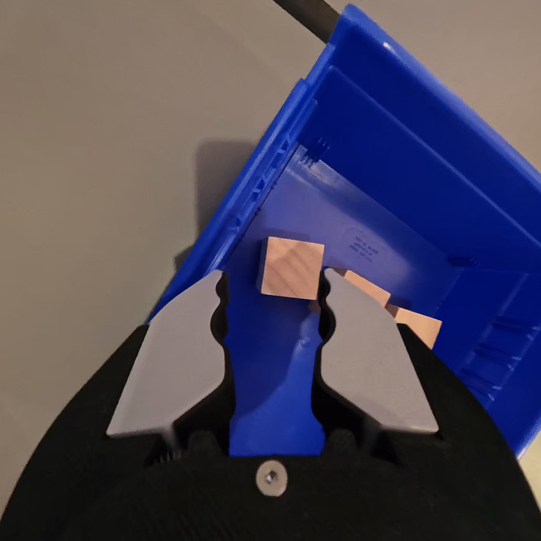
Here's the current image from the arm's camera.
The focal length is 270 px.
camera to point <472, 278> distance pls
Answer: 233 millimetres
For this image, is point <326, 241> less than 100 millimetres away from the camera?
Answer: no
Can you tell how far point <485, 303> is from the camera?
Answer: 210 millimetres
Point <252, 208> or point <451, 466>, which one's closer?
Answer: point <451, 466>
